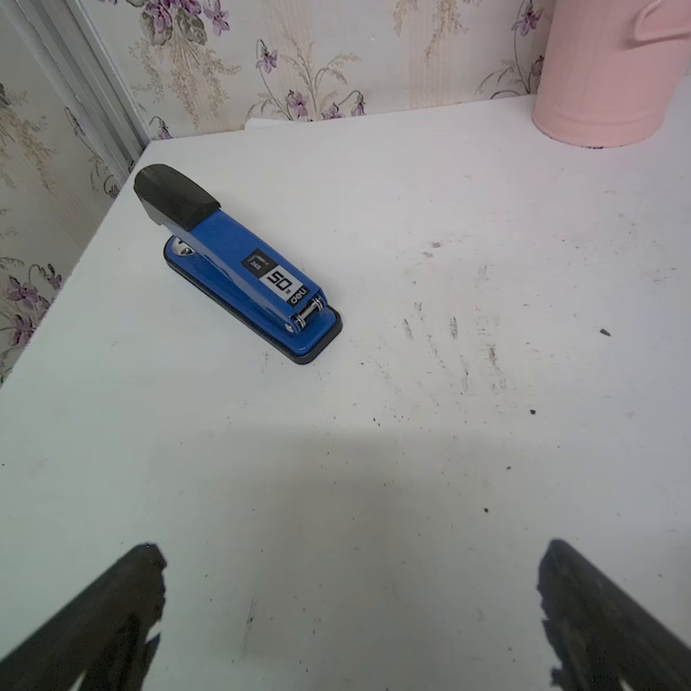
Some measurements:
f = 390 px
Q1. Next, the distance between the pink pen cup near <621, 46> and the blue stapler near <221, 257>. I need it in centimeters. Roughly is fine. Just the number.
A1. 27

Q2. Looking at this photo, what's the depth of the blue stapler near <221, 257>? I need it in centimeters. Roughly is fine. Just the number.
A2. 21

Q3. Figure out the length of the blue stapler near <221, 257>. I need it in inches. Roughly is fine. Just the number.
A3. 6

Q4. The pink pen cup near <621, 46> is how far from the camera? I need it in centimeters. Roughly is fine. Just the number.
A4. 23

